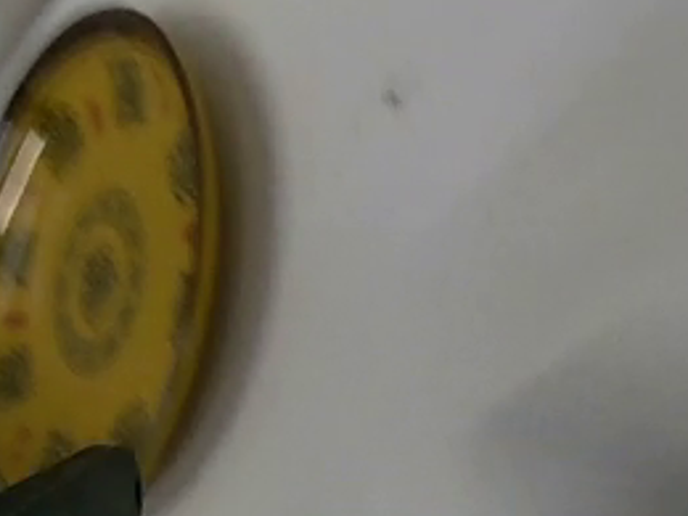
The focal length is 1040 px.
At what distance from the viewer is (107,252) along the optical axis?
30.7 centimetres

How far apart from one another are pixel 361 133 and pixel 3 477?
16.6 cm

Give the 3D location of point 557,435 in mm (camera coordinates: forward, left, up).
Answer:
(178, -37, -31)

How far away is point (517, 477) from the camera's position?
0.183 meters

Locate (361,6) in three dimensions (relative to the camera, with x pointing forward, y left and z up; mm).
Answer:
(243, -5, 56)

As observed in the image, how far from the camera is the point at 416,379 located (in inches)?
8.17

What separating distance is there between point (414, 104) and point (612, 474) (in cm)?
9.3

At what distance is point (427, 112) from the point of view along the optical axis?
0.220 m

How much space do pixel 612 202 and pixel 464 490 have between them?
0.060m

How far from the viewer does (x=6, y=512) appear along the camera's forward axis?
0.118 meters

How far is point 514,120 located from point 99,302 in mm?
151

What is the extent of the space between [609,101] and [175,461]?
148 mm

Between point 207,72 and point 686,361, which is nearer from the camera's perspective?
point 686,361

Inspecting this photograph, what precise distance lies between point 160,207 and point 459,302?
11.3 centimetres

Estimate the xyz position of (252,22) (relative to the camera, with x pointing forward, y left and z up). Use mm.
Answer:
(276, 22, 59)

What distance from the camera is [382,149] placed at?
228mm

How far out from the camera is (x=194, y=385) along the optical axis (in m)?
0.268

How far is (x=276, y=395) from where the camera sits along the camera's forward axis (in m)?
0.241

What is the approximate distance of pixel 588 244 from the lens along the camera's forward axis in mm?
181
